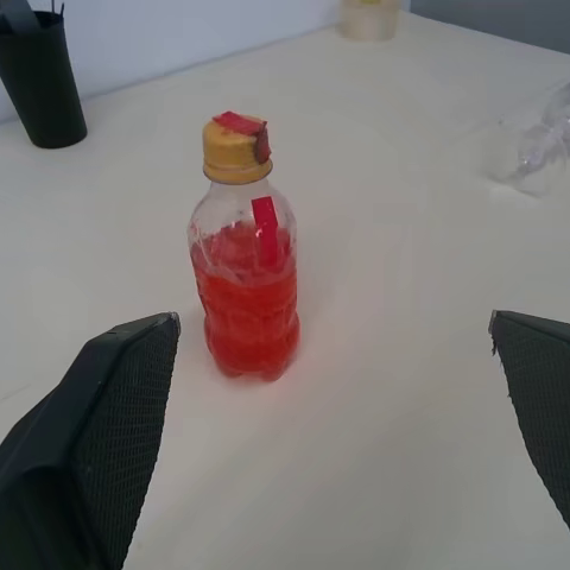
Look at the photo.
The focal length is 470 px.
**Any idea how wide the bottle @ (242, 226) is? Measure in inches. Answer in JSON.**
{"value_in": 2.1}

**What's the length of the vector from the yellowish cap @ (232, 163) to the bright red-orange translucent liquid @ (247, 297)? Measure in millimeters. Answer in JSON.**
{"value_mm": 74}

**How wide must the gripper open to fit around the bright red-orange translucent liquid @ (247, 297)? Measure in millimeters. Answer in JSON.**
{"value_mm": 50}

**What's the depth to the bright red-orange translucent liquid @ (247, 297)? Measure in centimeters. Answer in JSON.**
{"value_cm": 24.1}

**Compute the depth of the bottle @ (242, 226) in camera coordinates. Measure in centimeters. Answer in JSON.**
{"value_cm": 21.9}

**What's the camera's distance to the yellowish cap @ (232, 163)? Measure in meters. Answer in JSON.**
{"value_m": 0.195}

